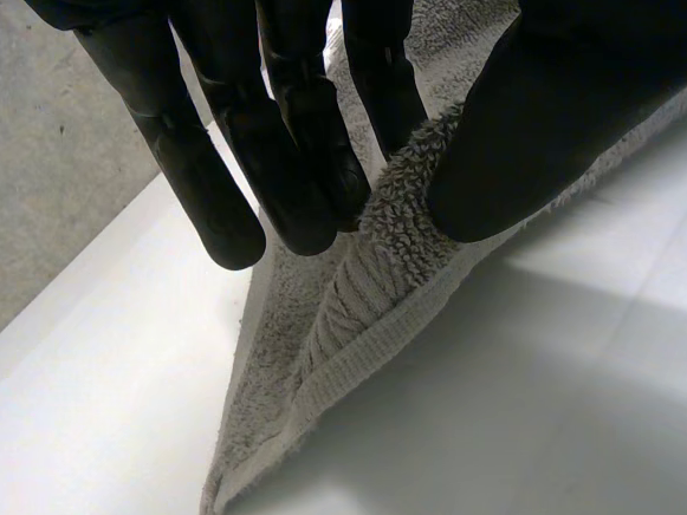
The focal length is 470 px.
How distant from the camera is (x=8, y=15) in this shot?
456 mm

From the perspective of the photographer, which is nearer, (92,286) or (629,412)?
(629,412)

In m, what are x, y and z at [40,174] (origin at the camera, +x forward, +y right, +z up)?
(0.495, -0.318, 0.088)

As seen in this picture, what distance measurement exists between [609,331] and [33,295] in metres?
0.552

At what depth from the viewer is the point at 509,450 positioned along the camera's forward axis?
0.209m

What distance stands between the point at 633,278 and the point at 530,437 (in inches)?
3.91

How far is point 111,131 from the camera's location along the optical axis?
52.3cm

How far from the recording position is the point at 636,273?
0.768 ft

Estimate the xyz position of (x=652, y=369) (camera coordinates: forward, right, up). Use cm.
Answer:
(20.5, 14.1, -5.1)

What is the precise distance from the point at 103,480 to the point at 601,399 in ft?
0.975

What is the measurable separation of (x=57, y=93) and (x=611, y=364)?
552 mm

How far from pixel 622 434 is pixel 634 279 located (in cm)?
8.1

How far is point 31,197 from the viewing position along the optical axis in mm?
495

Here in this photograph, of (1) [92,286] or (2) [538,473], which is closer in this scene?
(2) [538,473]

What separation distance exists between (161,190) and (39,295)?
0.167 m

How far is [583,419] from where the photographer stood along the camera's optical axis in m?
0.204

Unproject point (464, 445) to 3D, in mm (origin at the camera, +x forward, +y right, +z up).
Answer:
(218, 58, -90)

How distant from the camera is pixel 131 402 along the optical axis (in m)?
0.330

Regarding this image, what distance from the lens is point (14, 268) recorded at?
0.500m

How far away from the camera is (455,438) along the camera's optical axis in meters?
0.222
